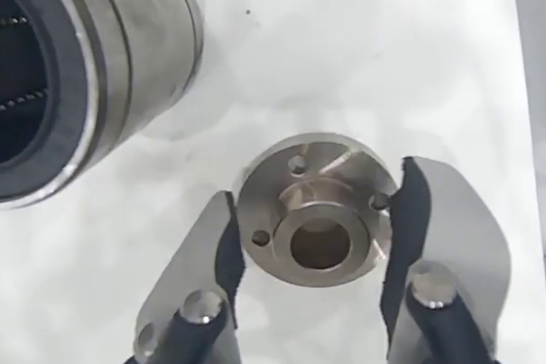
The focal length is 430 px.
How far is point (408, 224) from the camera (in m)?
0.109
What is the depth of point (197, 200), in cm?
15.0
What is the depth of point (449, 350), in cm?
7.8
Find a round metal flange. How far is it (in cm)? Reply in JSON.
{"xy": [311, 200], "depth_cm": 12.1}
